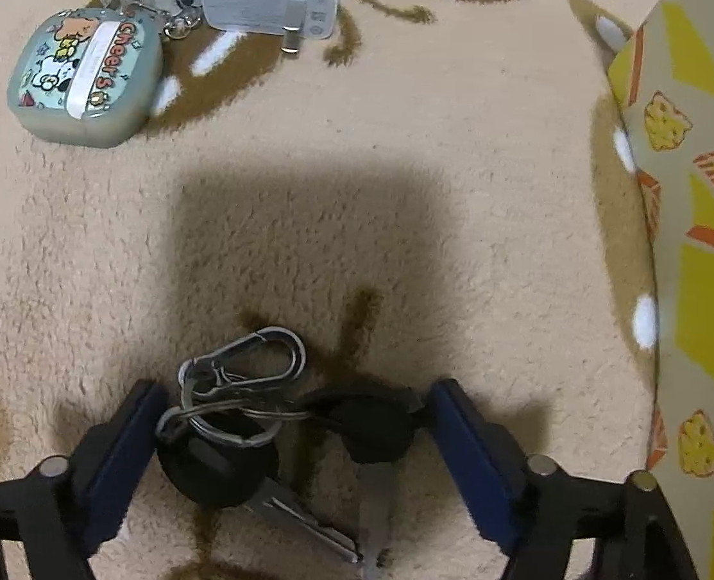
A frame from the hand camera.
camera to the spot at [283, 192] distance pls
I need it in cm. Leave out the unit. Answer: 12.3
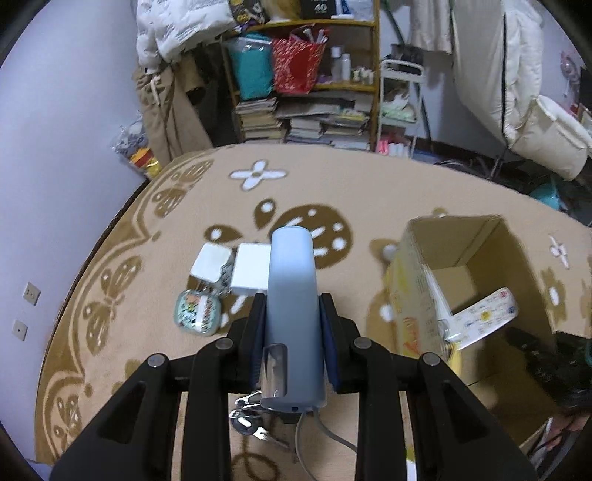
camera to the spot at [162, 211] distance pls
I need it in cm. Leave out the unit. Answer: 41.5
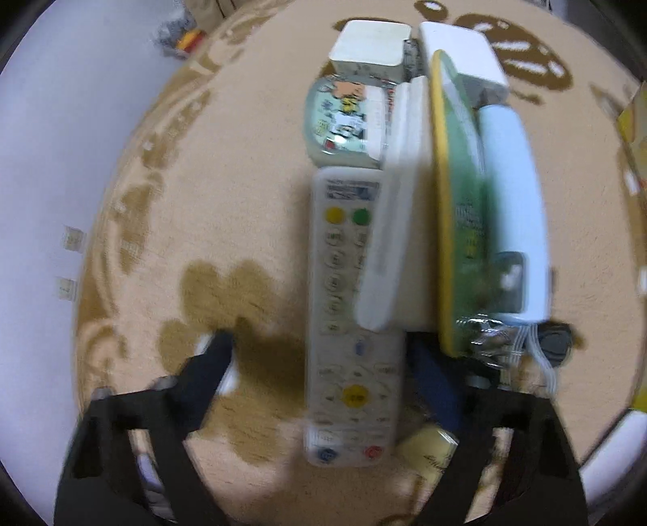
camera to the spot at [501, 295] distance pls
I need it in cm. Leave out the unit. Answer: 8.2
